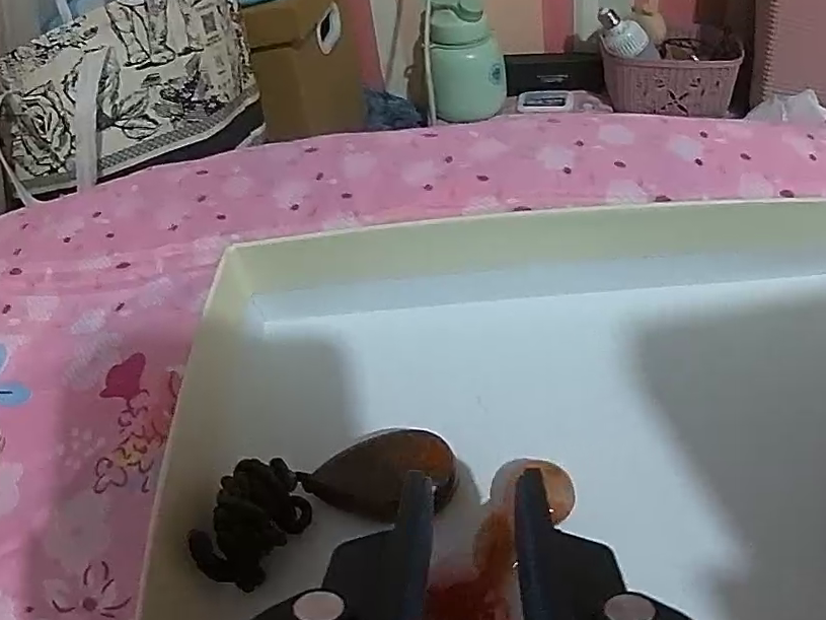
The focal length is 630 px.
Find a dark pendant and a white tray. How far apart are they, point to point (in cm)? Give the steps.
Dark pendant: pixel (361, 480), depth ≈ 15.2 cm
White tray: pixel (727, 374), depth ≈ 17.1 cm
Offset in the image plane ≈ 10.5 cm
Depth offset = 17.1 − 15.2 = 1.9 cm
Distance = √(offset in the image plane² + depth offset²) = √(10.5² + 1.9²) = 10.7 cm
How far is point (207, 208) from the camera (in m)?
0.238
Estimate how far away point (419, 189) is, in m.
0.229
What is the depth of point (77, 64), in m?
0.403
